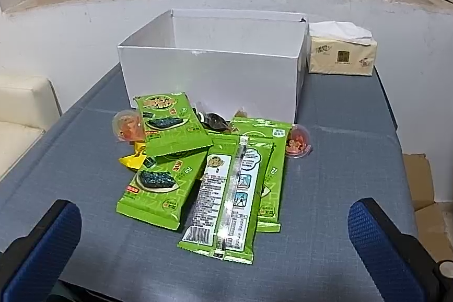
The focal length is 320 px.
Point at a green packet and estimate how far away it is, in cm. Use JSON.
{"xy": [224, 211], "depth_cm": 33.1}
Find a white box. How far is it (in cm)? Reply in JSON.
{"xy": [233, 61], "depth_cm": 44.4}
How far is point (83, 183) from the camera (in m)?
0.41
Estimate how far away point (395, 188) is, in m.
0.36
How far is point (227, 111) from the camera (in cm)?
49.7
